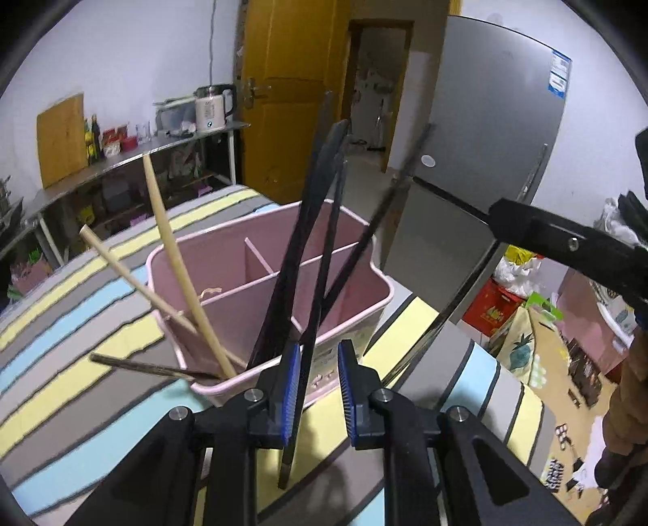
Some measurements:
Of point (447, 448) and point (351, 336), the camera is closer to point (447, 448).
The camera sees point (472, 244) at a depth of 86.7 cm.
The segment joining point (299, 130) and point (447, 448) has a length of 175.8 cm.
